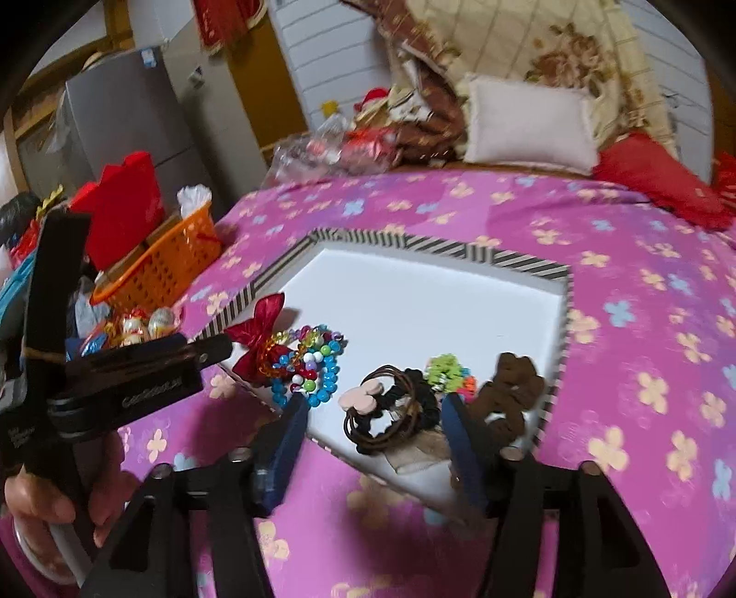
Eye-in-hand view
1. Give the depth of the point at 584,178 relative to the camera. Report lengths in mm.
510 millimetres
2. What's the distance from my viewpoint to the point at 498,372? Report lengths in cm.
18.2 centimetres
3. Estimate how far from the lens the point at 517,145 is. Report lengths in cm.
58.6 centimetres
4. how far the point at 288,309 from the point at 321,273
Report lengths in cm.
6.9 centimetres
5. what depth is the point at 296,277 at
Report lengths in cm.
36.9 centimetres
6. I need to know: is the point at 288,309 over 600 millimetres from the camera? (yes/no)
no
